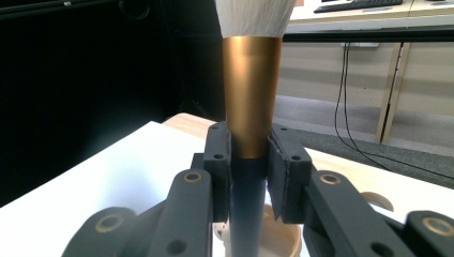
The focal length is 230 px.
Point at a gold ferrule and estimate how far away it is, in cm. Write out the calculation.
Position in the image: (251, 51)
Edges: (252, 36), (252, 157)
Apparent size = 157 - 36 = 121 px
Real size ≈ 4.1 cm
Depth = focal length * real size / apparent size = 230 * 4.1 / 121 = 7.8 cm
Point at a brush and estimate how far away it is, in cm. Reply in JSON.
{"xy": [253, 18], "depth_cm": 7.1}
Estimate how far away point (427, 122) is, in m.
1.430
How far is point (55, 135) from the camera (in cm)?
105.4
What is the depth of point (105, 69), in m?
1.155
